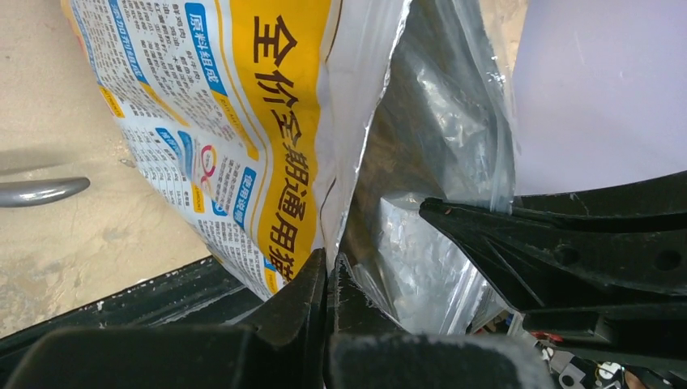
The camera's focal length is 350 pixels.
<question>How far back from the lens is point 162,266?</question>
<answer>Its depth is about 15.7 in.</answer>
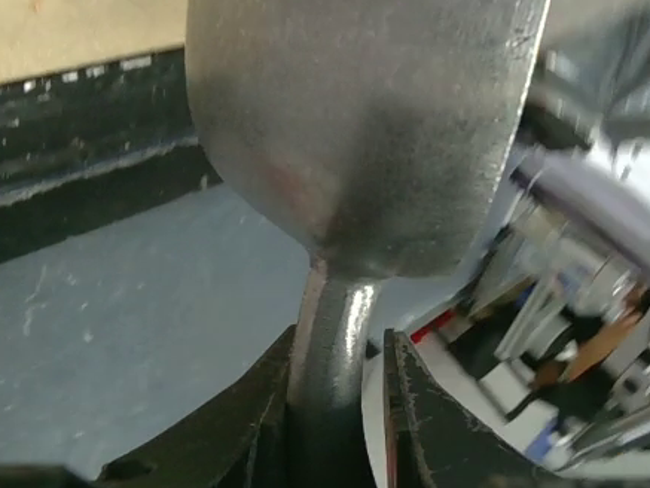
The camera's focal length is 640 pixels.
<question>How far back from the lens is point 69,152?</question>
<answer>Its depth is about 14.6 in.</answer>
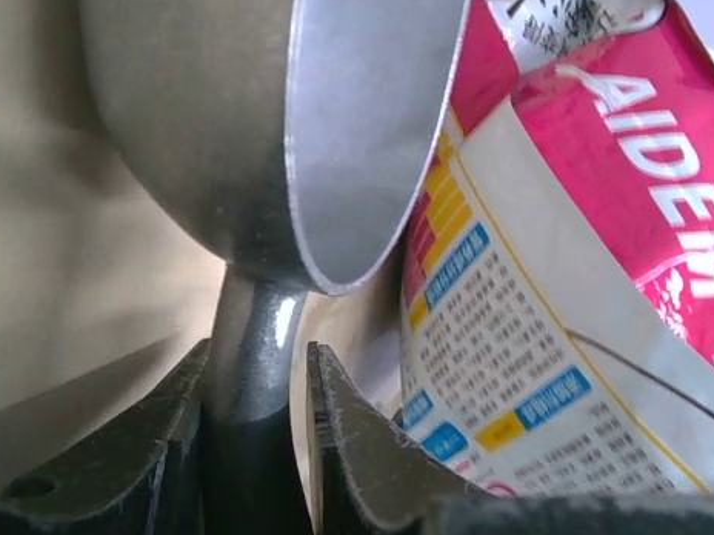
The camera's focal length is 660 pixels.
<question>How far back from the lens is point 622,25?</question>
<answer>Its depth is about 11.2 in.</answer>
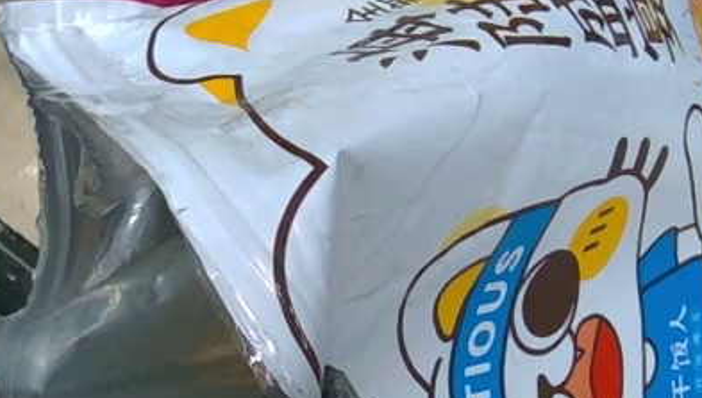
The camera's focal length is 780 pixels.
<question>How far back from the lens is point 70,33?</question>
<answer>Its depth is about 6.2 in.</answer>
